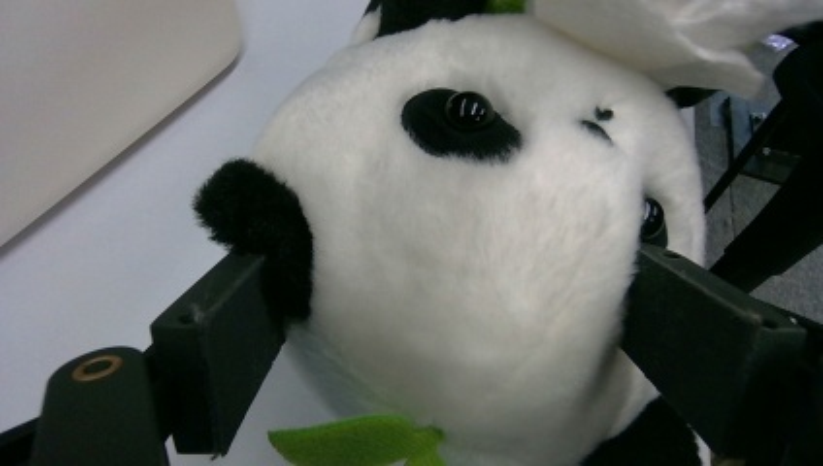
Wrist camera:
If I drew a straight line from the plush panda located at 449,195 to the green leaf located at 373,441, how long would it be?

Taking depth into account, the plush panda located at 449,195 and the green leaf located at 373,441 are 52 mm apart.

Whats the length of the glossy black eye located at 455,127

Tip to tip, the glossy black eye located at 455,127 measures about 23 mm.

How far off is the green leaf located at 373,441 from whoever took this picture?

The distance between the lens and the green leaf located at 373,441 is 85 mm.

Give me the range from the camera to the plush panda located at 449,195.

The depth of the plush panda located at 449,195 is 85 mm.

